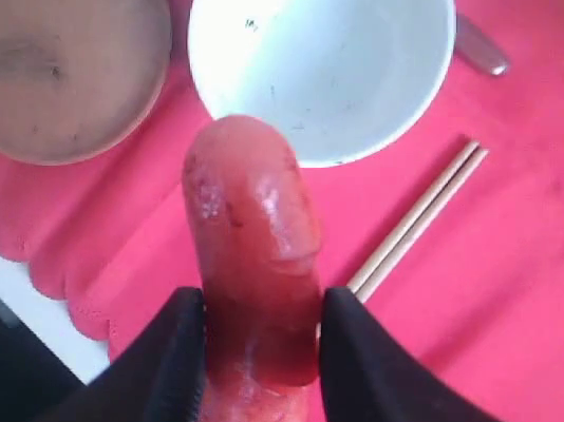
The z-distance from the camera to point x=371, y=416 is 7 centimeters.
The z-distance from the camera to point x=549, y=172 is 29 centimeters.
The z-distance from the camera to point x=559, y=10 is 29 centimeters.
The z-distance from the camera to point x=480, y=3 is 29 centimeters.
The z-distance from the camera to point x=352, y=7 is 29 centimeters.
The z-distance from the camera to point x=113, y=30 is 31 centimeters.
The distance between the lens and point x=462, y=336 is 30 centimeters.
